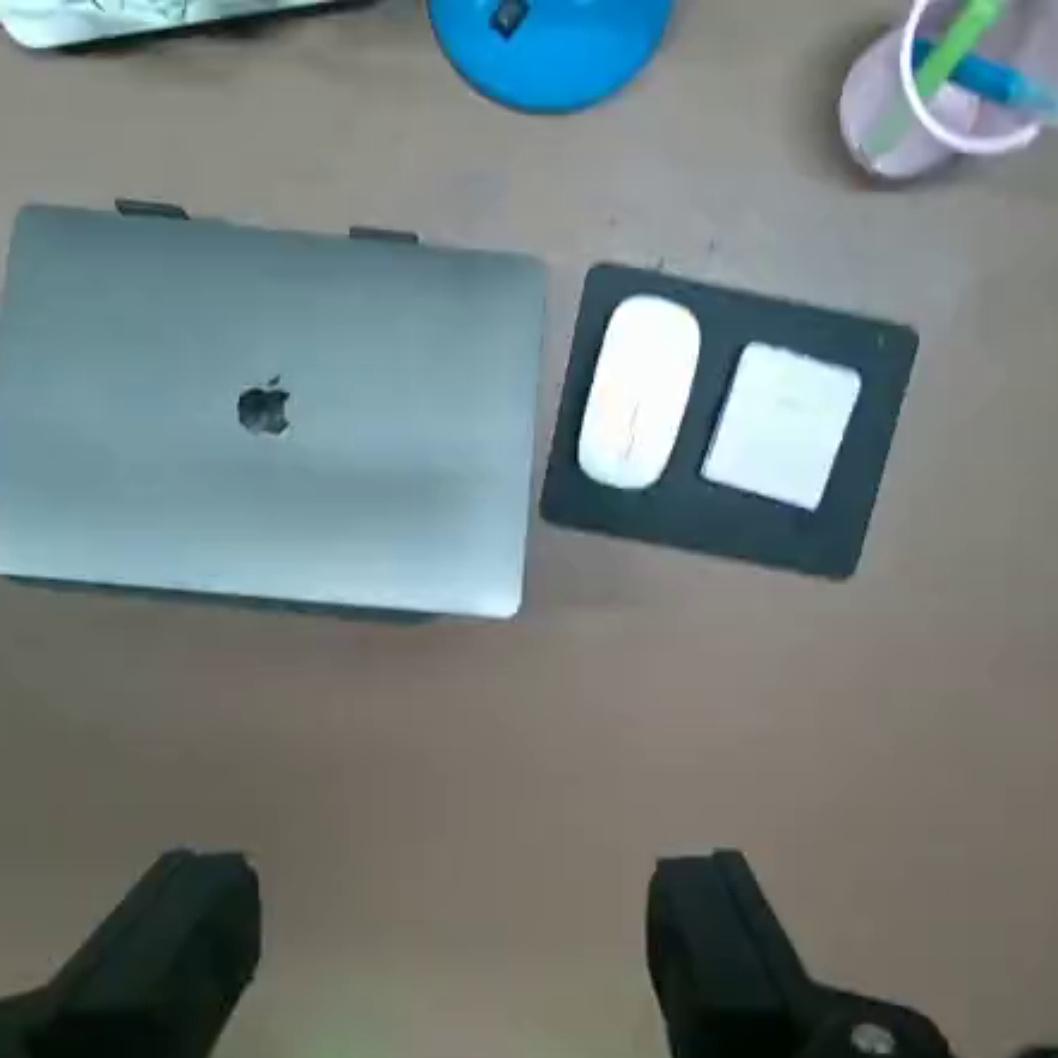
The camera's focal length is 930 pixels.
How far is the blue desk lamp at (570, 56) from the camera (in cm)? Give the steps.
True size ≈ 11.5 cm
Edges: (446, 56), (649, 56)
Size in pixels = 649 − 446 = 203 px
Depth = focal length × true size ÷ size in pixels = 930 × 11.5 ÷ 203 = 52.7 cm
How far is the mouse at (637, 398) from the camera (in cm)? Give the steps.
True size ≈ 11.4 cm
Edges: (615, 488), (662, 299)
Size in pixels = √((662 − 615)² + (488 − 299)²) = 195 px
Depth = focal length × true size ÷ size in pixels = 930 × 11.4 ÷ 195 = 54.4 cm
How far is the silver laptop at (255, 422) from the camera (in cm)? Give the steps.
True size ≈ 20.8 cm
Edges: (240, 595), (273, 233)
Size in pixels = √((273 − 240)² + (595 − 233)²) = 364 px
Depth = focal length × true size ÷ size in pixels = 930 × 20.8 ÷ 364 = 53.1 cm
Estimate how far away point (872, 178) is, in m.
0.544
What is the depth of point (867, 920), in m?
0.656
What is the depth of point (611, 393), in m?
0.549
